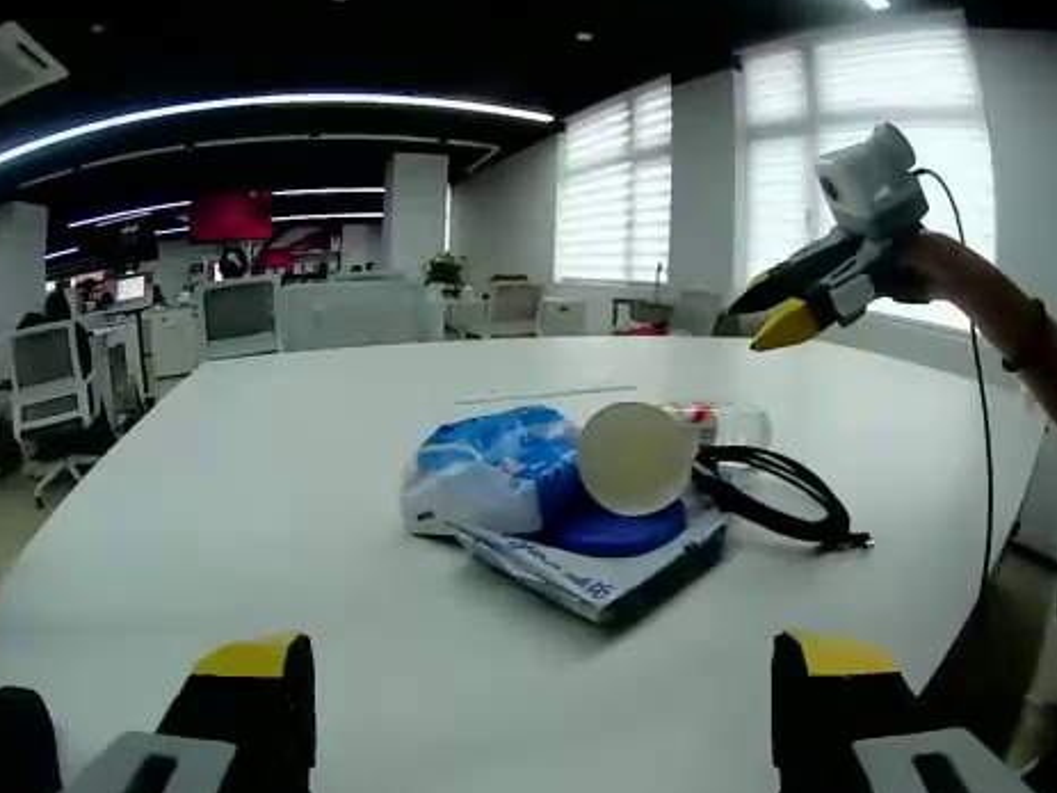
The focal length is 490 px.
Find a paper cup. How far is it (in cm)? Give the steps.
Position in the image: (638, 453)
Edge pixels: (636, 403), (636, 515)
Span in the image = 515 - 403 = 112 px
True span ≈ 7.0 cm
Depth = focal length · true span / span in the image = 490 · 7.0 / 112 = 30.6 cm
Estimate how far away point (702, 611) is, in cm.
23.4
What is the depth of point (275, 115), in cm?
356.6
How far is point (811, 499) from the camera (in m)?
0.36
